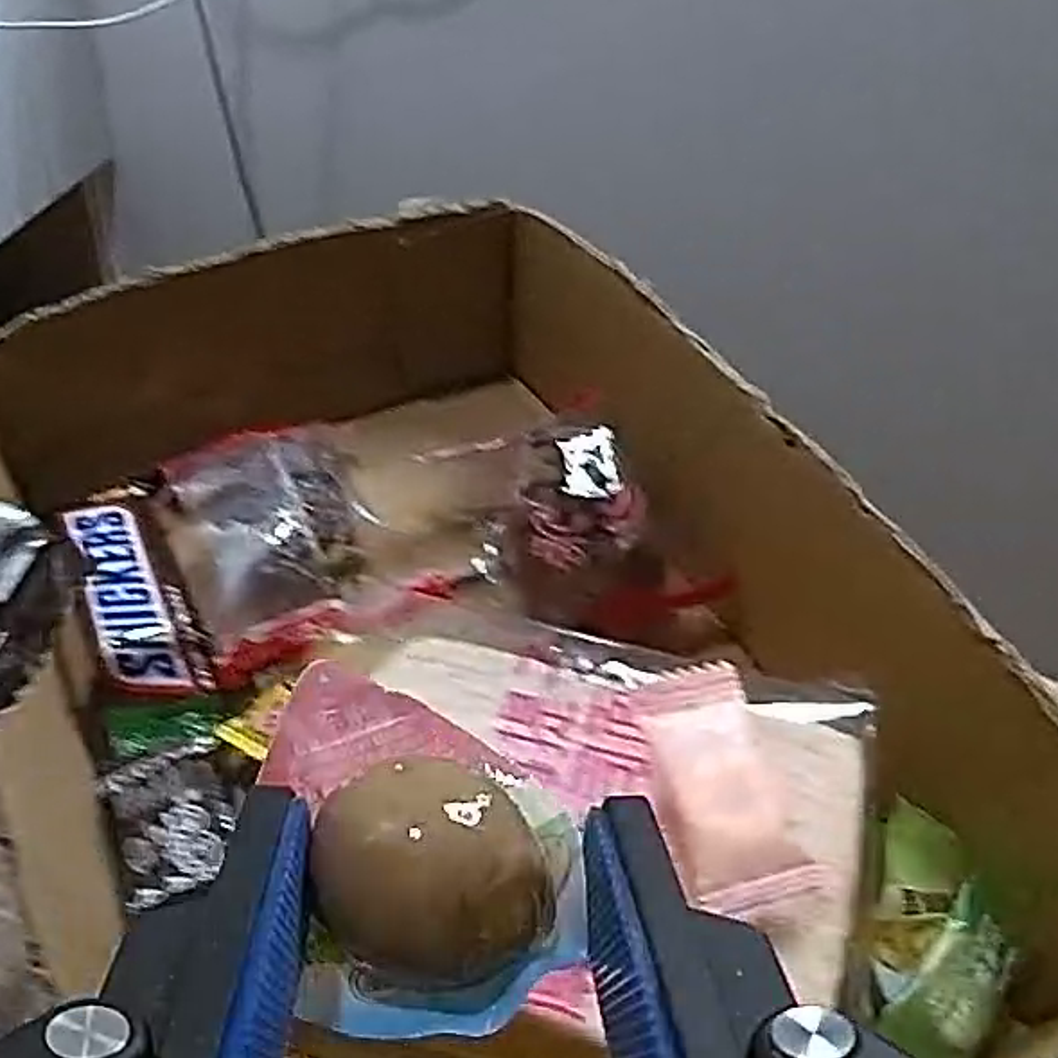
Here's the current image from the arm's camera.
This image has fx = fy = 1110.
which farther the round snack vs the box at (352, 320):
box
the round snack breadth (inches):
0.9
